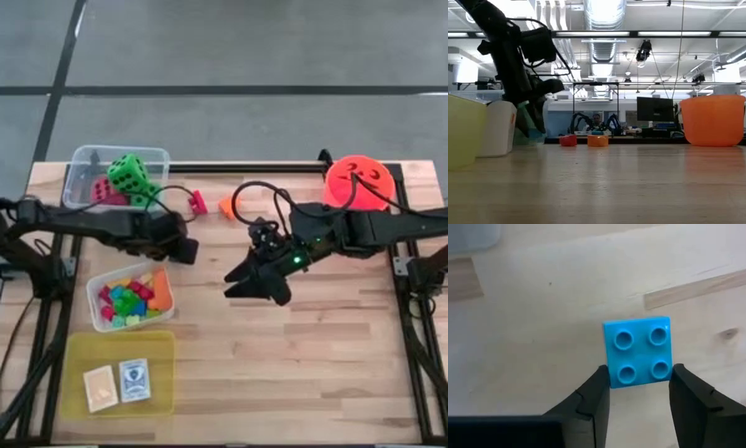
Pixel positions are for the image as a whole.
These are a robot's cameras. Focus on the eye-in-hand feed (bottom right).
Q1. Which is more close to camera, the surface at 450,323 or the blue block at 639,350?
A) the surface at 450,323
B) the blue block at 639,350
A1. B)

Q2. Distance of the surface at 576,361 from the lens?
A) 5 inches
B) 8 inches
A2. A)

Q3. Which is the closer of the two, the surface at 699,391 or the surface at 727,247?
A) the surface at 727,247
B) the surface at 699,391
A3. B)

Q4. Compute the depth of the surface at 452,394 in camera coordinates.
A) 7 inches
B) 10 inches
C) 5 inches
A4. C)

